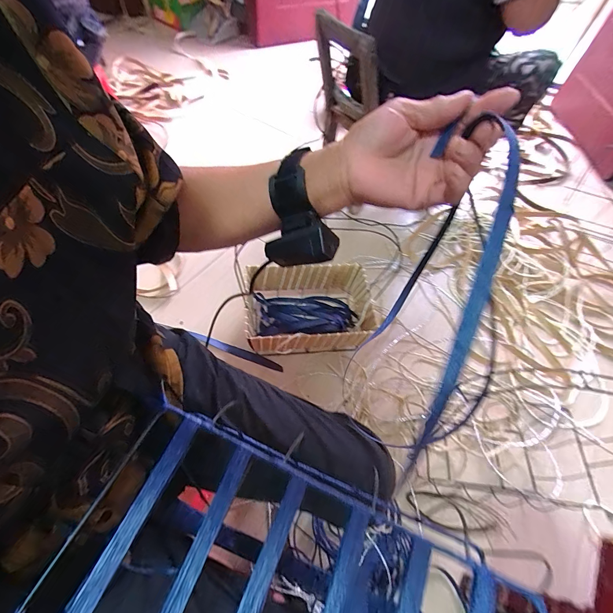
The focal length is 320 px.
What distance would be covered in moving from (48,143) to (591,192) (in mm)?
1622

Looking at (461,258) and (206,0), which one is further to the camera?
(206,0)

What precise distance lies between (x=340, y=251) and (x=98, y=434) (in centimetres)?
110.8

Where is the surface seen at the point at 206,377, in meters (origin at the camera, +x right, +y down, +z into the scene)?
(-0.125, 0.089, 0.404)

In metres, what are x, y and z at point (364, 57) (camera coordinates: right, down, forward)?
(0.144, -0.623, 0.808)

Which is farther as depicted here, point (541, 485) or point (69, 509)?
point (541, 485)

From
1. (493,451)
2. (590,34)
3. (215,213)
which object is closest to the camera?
(215,213)

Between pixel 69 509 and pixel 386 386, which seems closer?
pixel 69 509

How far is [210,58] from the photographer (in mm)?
1777

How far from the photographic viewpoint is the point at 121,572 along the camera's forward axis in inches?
12.35

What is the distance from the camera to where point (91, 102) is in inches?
7.24

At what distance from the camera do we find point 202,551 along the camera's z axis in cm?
20.4

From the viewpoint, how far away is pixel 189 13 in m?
2.070

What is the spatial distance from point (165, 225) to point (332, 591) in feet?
1.039

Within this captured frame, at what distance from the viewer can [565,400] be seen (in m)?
0.872

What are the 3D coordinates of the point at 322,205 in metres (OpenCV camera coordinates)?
(0.015, -0.093, 0.294)

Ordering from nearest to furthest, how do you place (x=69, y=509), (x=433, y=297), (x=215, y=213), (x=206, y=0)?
(x=69, y=509)
(x=215, y=213)
(x=433, y=297)
(x=206, y=0)

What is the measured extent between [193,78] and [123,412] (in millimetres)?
1962

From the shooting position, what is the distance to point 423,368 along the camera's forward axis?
935 millimetres

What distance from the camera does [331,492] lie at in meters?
0.226

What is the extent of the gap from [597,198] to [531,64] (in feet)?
1.915

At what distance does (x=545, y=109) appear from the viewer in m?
1.697

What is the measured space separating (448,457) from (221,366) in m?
0.653
